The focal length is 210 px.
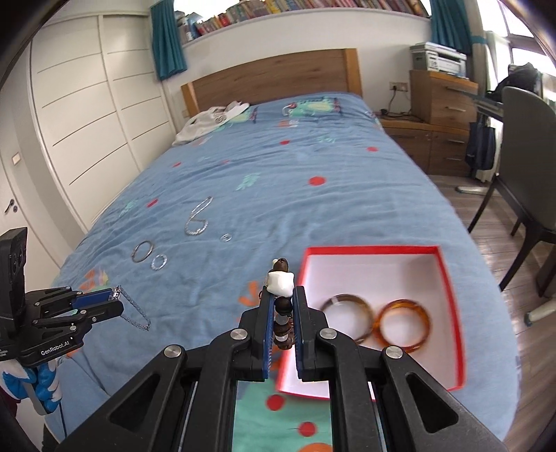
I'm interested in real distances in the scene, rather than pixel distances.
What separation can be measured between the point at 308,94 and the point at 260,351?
6.015 ft

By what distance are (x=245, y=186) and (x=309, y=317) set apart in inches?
21.26

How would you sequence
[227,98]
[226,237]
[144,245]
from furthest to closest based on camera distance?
[227,98] → [144,245] → [226,237]

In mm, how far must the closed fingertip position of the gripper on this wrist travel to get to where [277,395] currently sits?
162

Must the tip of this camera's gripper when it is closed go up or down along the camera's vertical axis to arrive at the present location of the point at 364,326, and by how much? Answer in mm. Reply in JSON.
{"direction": "down", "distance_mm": 77}

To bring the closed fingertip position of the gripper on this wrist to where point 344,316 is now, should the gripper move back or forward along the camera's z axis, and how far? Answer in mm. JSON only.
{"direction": "forward", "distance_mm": 130}

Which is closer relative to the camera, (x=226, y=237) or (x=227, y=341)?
(x=227, y=341)

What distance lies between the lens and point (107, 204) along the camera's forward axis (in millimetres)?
1131

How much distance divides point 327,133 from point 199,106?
1.46 meters

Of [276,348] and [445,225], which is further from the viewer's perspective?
[445,225]

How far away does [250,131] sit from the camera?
3.614 ft

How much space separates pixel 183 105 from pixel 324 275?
7.222 feet

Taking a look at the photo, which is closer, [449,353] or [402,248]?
[449,353]

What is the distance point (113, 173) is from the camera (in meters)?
1.16

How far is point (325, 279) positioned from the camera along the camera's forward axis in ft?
1.01

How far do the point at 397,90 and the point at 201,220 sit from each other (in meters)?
1.86

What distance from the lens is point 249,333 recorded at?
0.249ft

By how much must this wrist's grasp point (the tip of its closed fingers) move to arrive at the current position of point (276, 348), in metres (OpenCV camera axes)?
(-0.009, 0.104, 0.118)

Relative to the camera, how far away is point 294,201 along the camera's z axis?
1.571 feet

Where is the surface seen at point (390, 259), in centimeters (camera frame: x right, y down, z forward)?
(15.9, 3.3, 29.0)

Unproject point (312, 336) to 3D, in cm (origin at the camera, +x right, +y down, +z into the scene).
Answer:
(1.1, 3.8, 7.5)

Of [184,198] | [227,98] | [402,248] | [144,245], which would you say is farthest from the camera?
[227,98]

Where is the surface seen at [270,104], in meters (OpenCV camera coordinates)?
(-0.089, -0.938, 1.312)

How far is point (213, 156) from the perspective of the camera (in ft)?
2.88

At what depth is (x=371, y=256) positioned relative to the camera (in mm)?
297

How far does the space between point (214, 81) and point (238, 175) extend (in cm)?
149.8

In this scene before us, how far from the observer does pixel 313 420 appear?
0.544ft
